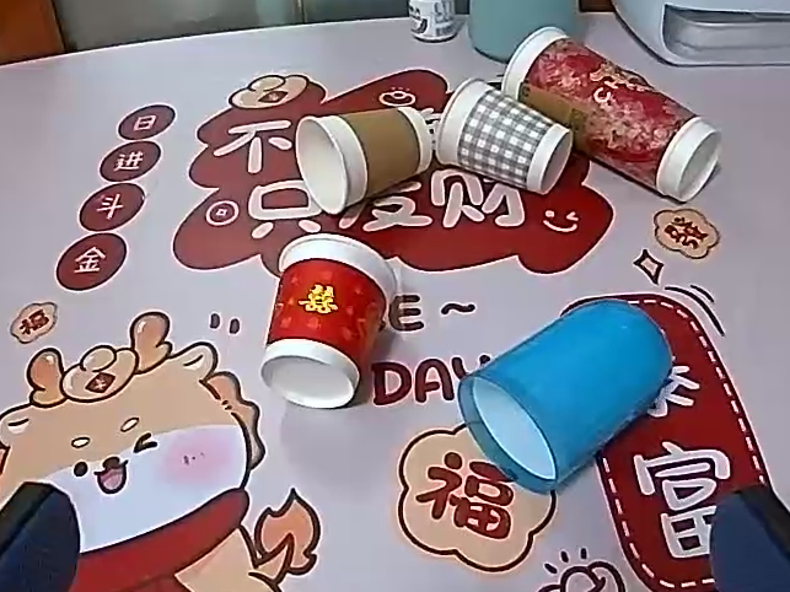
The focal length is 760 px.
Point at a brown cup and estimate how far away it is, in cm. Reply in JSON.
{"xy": [363, 161], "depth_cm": 53.7}
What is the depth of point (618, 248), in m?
0.52
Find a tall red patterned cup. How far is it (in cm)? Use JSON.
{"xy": [612, 125], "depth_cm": 55.1}
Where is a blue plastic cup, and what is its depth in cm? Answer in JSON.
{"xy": [565, 394], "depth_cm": 36.1}
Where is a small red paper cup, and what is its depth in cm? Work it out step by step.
Position in the image: (327, 338)
Edges: (314, 408), (344, 238)
Size in the image = √((344 - 314)² + (408 - 238)²) = 173 px
True size ≈ 9.8 cm
Depth = focal length · true size / size in the image = 760 · 9.8 / 173 = 43.1 cm
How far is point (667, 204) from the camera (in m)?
0.56
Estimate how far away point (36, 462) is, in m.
0.41
